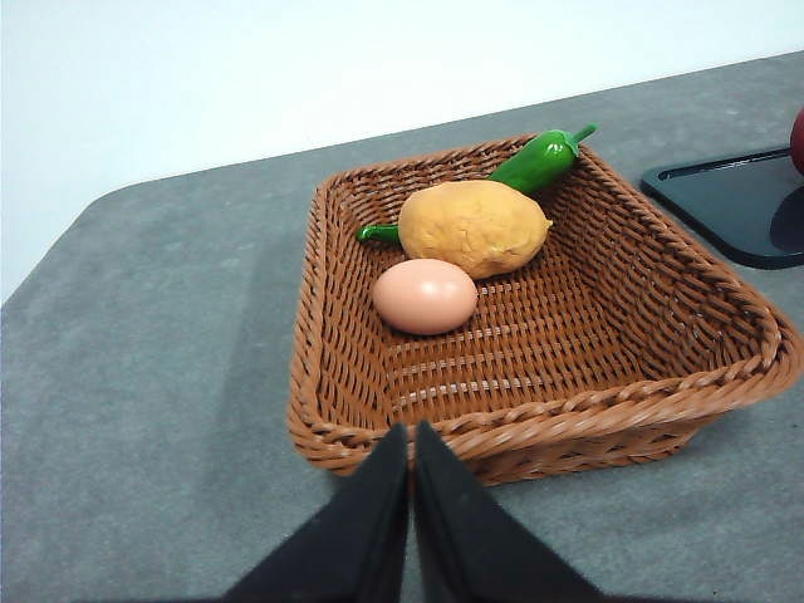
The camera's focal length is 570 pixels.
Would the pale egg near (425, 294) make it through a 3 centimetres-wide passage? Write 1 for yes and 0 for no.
0
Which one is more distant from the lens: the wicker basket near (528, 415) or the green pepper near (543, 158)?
The green pepper.
